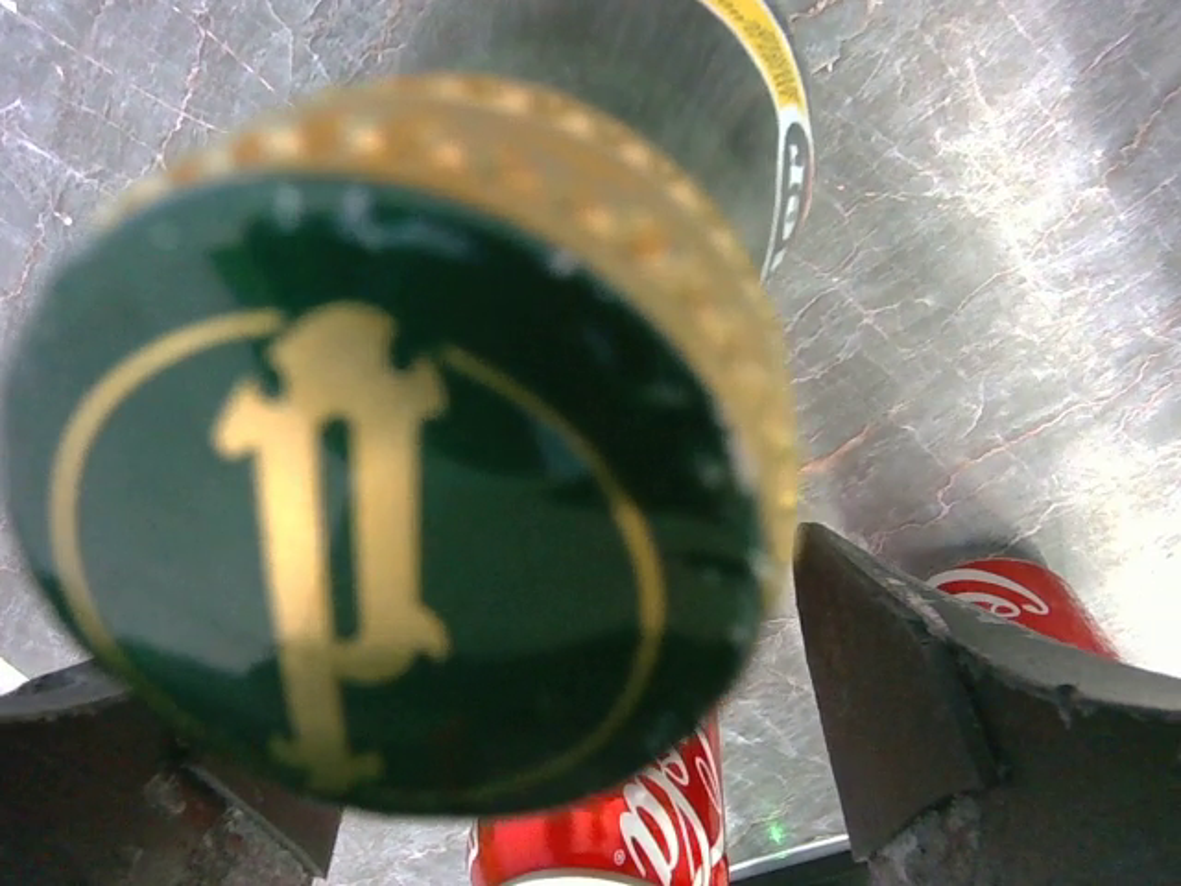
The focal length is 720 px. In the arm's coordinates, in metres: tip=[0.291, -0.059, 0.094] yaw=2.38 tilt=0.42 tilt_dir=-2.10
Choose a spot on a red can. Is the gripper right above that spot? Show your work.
Red can: pixel (654, 829)
Spot straight below the gripper: (619, 385)
Gap right in the picture ≈ 0.015 m
Gap up in the picture ≈ -0.065 m
Picture right, in the arm's axes = (cos(yaw), sin(yaw)) = (cos(2.38), sin(2.38)) = (-0.724, 0.690)
Picture up, in the arm's axes = (-sin(yaw), cos(yaw)) = (-0.690, -0.724)
Move = gap right × picture right + gap up × picture up = 0.015 × (-0.724, 0.690) + (-0.065) × (-0.690, -0.724) = (0.034, 0.057) m
Target = tip + move = (0.291, -0.059) + (0.034, 0.057) = (0.325, -0.002) m
Length of the move = √(0.034² + 0.057²) = 0.066 m
Lined up (within 0.02 m)? 0.066 ≥ 0.02, so no
